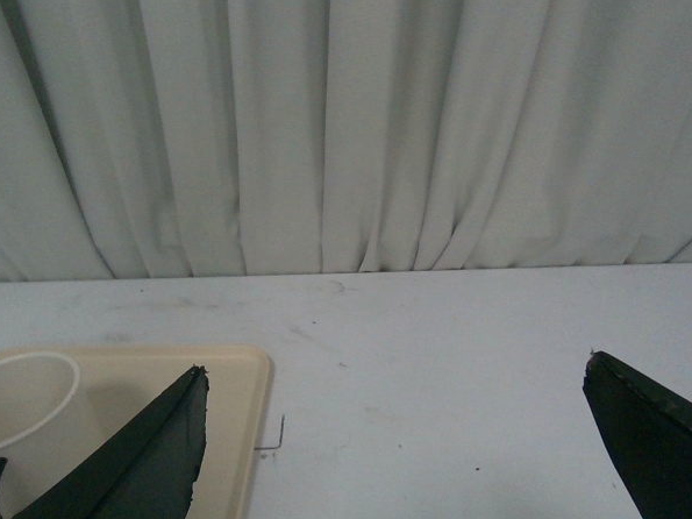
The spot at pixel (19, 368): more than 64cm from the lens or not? no
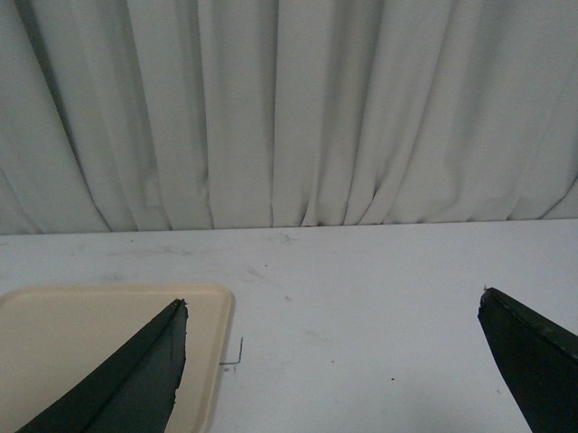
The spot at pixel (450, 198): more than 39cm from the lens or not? yes
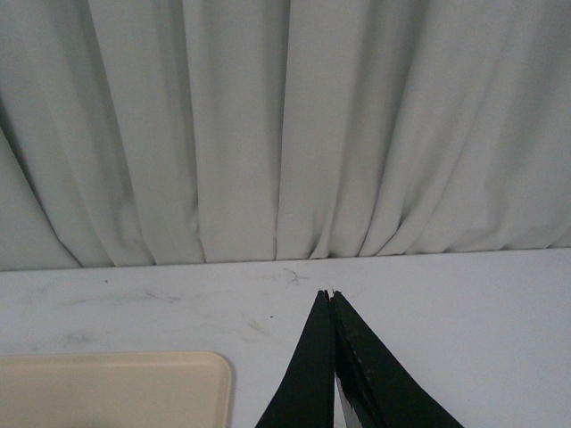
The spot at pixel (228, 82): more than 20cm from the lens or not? yes
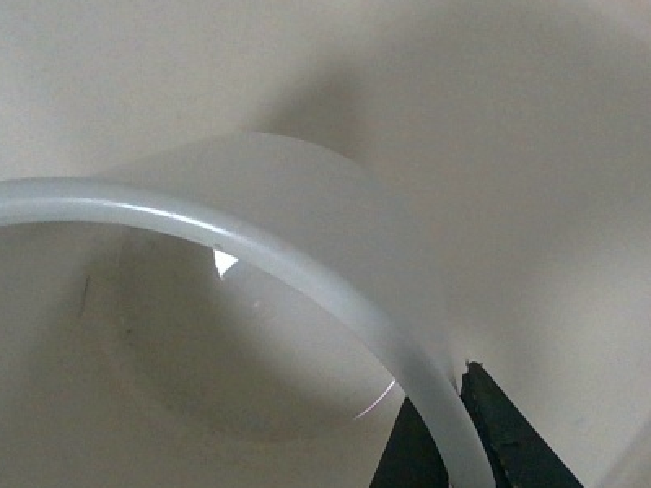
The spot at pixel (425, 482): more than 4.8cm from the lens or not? yes
